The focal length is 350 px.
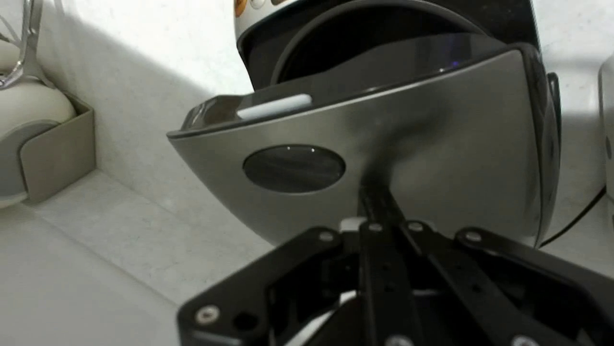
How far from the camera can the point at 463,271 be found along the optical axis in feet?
0.31

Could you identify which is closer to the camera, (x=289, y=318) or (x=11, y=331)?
(x=289, y=318)

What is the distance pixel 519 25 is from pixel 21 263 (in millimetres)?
812

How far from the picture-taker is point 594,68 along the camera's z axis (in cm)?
34.7

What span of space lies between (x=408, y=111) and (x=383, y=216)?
1.77 inches

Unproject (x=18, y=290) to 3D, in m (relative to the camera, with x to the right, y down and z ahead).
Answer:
(-0.500, 0.201, 0.607)

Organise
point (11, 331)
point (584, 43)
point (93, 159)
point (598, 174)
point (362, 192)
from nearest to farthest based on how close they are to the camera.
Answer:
point (362, 192) → point (584, 43) → point (598, 174) → point (11, 331) → point (93, 159)

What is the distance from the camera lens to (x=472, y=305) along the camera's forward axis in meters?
0.08

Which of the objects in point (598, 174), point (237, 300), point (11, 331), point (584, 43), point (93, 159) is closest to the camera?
point (237, 300)

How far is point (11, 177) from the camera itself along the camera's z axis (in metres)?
0.60

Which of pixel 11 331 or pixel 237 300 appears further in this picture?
pixel 11 331

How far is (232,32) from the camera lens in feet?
1.58

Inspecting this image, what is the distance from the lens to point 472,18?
21.8cm

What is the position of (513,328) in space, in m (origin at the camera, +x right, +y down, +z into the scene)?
(0.042, 0.032, 0.072)

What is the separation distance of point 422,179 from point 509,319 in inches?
3.98

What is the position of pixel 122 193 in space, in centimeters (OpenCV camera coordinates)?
(-41.4, 4.3, 78.0)

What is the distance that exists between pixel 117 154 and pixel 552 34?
0.76 metres

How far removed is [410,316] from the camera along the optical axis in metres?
0.08

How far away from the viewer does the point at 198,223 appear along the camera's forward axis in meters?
0.76

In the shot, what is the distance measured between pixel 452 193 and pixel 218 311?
13.6cm

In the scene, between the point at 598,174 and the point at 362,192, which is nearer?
the point at 362,192

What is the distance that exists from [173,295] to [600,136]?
0.70m

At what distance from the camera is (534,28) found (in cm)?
21.5
